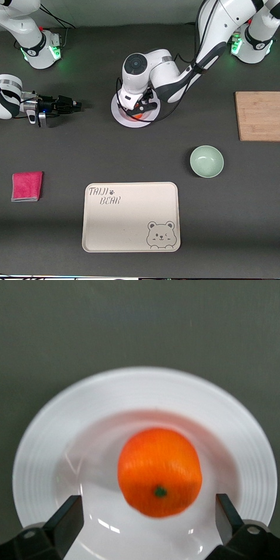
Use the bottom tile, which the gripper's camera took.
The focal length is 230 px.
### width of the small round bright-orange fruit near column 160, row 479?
about 6.3 centimetres

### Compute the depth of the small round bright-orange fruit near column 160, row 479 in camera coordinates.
about 15.8 centimetres

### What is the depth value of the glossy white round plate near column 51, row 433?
about 17.5 centimetres

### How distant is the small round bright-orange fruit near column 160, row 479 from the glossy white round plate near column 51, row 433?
about 9.2 centimetres

